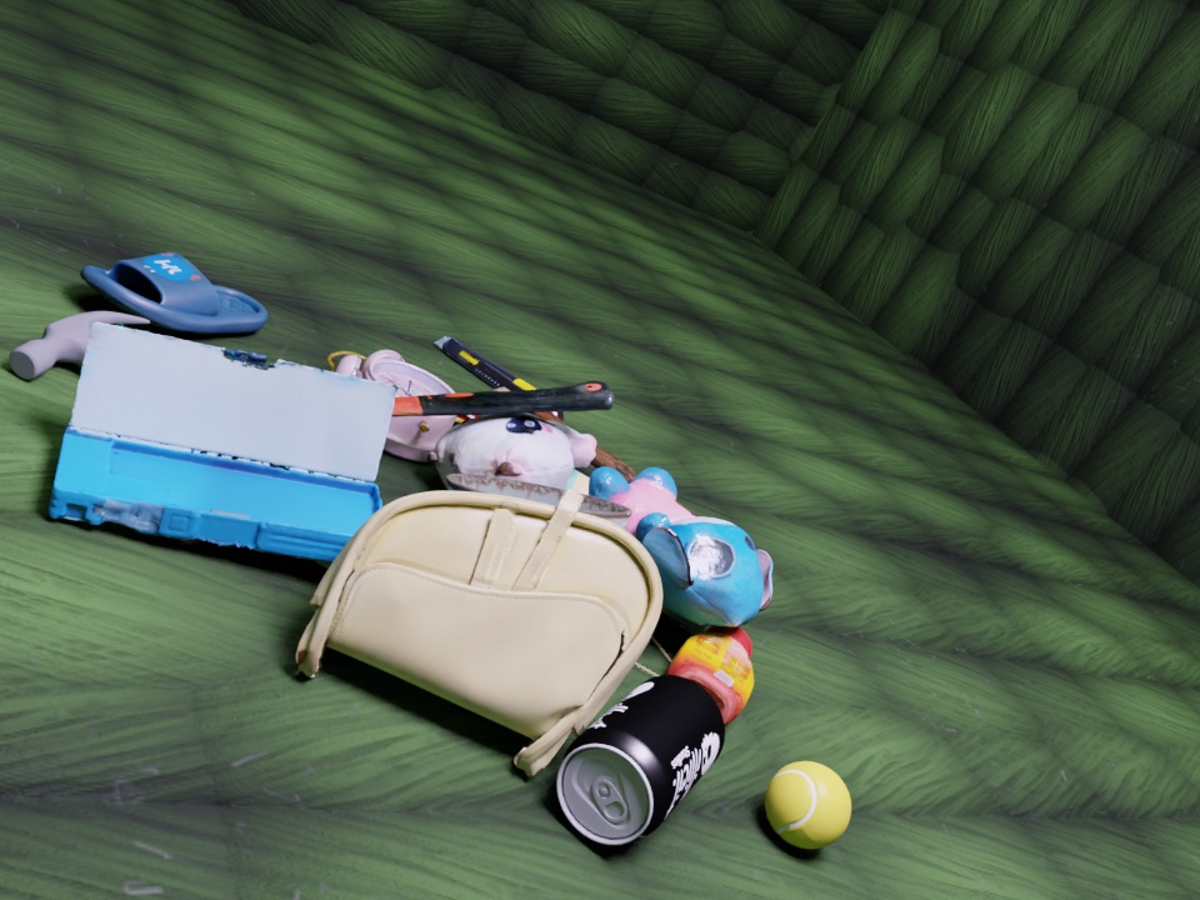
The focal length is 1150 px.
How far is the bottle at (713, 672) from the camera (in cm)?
102.0
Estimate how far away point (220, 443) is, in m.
0.804
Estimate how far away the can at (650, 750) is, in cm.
82.7
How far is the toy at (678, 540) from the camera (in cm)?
105.4
